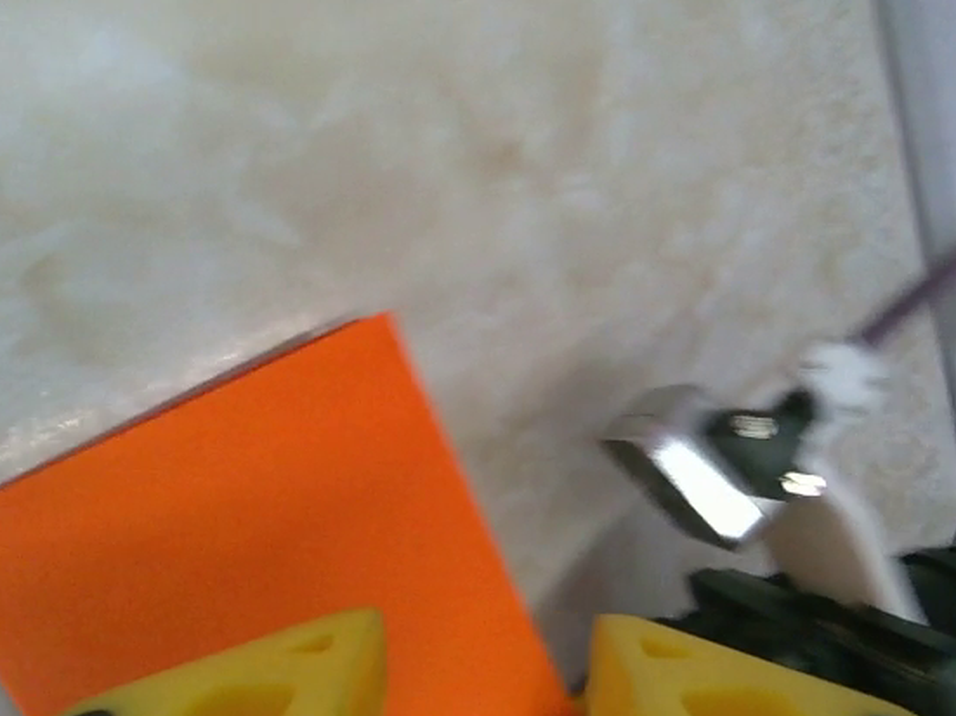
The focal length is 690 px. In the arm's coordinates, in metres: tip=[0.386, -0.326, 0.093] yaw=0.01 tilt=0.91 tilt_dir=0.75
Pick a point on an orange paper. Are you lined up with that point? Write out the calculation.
Orange paper: pixel (295, 494)
Where the gripper would land if it went straight down: (260, 582)
Error right in the image: about 0.007 m
Error up in the image: about 0.019 m
Image right, in the arm's axes = (cos(yaw), sin(yaw)) = (cos(0.01), sin(0.01)) = (1.000, 0.010)
Image up, in the arm's axes = (-sin(yaw), cos(yaw)) = (-0.010, 1.000)
Move = error right * image right + error up * image up = 0.007 * (1.000, 0.010) + 0.019 * (-0.010, 1.000) = (0.007, 0.019) m
New position = tip + move = (0.386, -0.326) + (0.007, 0.019) = (0.393, -0.307) m
Distance to move = sqrt(0.007^2 + 0.019^2) = 0.02025 m
Lined up (within 0.02 m)? 0.02025 >= 0.02, so no
